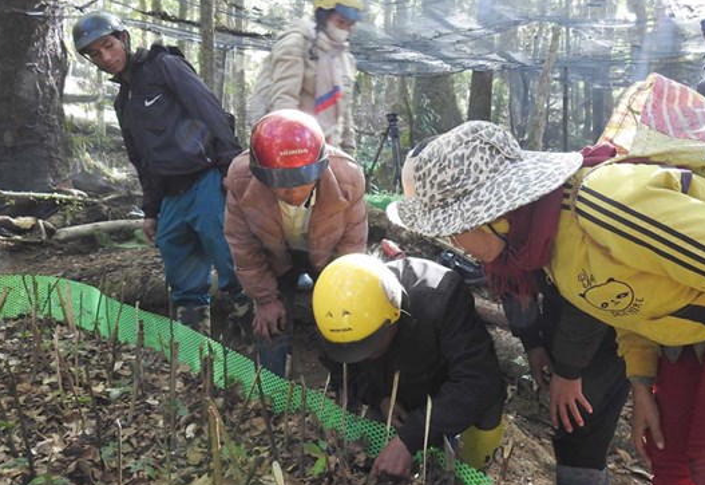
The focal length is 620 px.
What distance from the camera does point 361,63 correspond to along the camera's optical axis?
965cm

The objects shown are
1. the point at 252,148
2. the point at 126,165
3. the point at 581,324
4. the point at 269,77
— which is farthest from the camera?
the point at 126,165

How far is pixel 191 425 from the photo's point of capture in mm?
2624

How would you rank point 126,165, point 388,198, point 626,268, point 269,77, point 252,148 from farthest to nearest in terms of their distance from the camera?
point 126,165 → point 388,198 → point 269,77 → point 252,148 → point 626,268

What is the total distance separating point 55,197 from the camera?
655cm

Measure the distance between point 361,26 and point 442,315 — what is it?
5950mm

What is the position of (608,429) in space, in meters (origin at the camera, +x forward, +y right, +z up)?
(2.36, 1.00, -0.73)

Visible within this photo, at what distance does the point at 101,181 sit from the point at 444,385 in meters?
7.34

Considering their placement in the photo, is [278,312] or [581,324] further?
[278,312]

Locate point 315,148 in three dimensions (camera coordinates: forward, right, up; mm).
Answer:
(2854, -168, 428)

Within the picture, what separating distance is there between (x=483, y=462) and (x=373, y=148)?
1602cm

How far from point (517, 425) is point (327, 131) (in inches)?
90.8

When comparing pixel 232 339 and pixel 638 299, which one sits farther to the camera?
pixel 232 339

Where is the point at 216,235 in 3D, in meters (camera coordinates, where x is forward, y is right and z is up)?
(3.90, -0.84, 0.04)

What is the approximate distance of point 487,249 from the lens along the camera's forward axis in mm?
1848

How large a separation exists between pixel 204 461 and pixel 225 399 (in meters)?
0.41

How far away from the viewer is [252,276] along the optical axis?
331 centimetres

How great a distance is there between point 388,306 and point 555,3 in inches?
242

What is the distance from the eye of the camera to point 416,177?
187cm

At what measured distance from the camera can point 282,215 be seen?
10.4 ft

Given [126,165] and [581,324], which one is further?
[126,165]

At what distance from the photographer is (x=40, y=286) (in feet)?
13.6

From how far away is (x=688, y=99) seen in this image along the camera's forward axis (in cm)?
178
